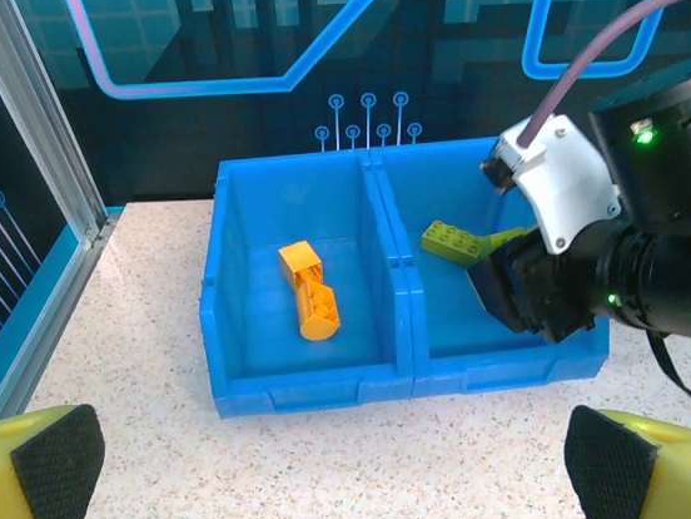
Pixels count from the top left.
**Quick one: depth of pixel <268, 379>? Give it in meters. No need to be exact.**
0.37

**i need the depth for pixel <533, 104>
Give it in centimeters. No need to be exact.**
57

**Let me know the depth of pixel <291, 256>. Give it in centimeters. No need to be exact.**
50

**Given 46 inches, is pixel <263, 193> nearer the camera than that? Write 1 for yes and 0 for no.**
1

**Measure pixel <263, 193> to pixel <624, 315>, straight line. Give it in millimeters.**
356

